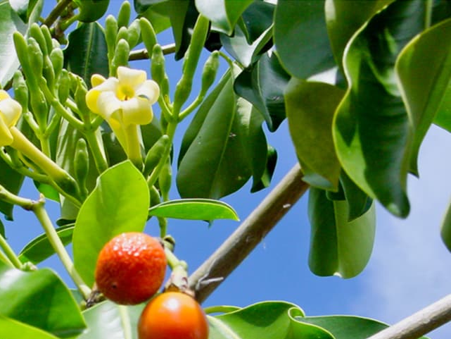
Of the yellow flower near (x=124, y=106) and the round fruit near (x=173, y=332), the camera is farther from the yellow flower.
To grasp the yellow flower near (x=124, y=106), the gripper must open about 22 mm.
